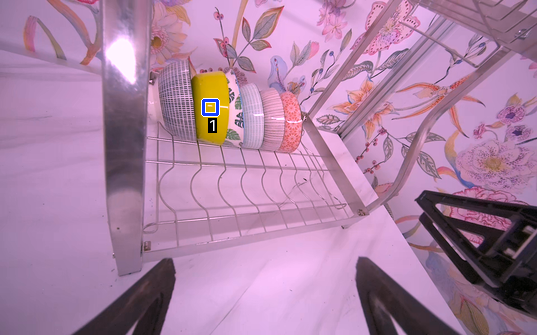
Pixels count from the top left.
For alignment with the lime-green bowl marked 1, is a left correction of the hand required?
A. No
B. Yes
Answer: B
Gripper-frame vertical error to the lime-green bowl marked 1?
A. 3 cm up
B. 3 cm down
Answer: A
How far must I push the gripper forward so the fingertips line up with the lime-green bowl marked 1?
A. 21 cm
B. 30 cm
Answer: A
